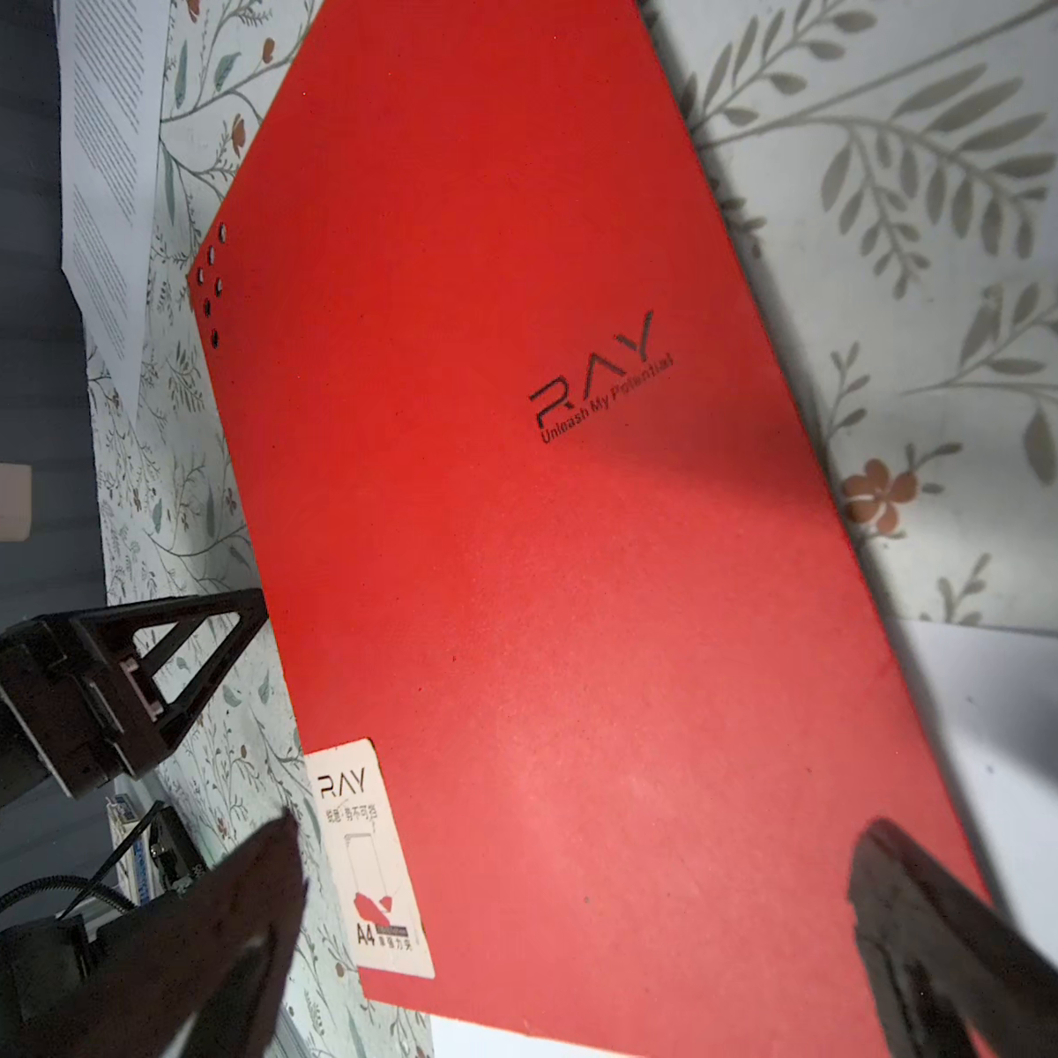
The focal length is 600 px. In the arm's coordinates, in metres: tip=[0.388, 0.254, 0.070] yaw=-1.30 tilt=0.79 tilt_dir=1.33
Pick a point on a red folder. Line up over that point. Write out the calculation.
Red folder: at (567, 592)
Spot straight below the gripper: (729, 734)
Error right in the picture ≈ -0.046 m
Error up in the picture ≈ 0.024 m
Picture right, in the arm's axes = (cos(yaw), sin(yaw)) = (cos(-1.30), sin(-1.30)) = (0.267, -0.964)
Picture up, in the arm's axes = (-sin(yaw), cos(yaw)) = (0.964, 0.267)
Move = error right × picture right + error up × picture up = -0.046 × (0.267, -0.964) + 0.024 × (0.964, 0.267) = (0.011, 0.051) m
Target = tip + move = (0.388, 0.254) + (0.011, 0.051) = (0.399, 0.305) m
Length of the move = √(0.011² + 0.051²) = 0.052 m
Lined up to begin with (within 0.02 m)? 0.052 ≥ 0.02, so no
